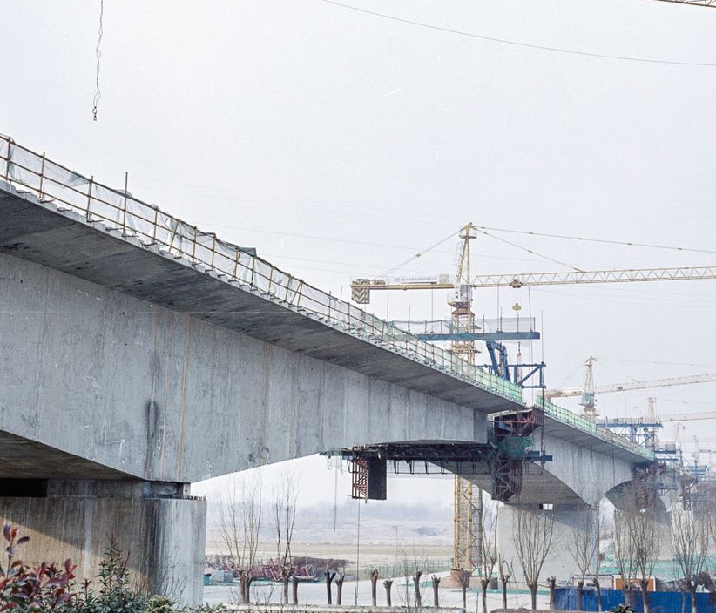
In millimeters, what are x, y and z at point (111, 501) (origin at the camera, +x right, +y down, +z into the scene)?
(-6238, 4909, 31695)

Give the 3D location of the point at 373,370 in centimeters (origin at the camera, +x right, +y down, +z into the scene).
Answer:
(56, 229, 4449)

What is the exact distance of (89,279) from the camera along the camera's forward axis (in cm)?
2889

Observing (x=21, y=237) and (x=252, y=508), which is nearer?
(x=21, y=237)

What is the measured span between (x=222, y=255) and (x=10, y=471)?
8218mm

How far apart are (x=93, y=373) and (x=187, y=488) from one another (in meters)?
5.62

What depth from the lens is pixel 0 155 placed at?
23.4 metres

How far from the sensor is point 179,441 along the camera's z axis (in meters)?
32.2

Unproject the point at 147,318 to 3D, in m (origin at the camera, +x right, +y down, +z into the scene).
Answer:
(-5.32, 0.27, 31.24)

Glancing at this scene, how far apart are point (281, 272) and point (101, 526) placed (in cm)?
816

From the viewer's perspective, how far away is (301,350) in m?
38.7

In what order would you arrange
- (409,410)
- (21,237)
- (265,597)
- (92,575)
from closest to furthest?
(21,237), (92,575), (409,410), (265,597)

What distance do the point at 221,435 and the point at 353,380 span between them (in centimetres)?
978

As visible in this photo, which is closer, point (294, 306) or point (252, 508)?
point (294, 306)

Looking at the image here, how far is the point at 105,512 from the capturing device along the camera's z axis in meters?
31.8

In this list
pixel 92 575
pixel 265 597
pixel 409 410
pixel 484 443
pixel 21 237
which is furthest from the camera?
pixel 265 597

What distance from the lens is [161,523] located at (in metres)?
31.4

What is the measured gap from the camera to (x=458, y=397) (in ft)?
187

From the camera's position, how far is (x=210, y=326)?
33889 millimetres

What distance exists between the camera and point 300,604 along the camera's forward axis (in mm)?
68896

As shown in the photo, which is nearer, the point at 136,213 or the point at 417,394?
the point at 136,213

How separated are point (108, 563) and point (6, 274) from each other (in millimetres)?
8816

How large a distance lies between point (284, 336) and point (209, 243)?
22.5 ft
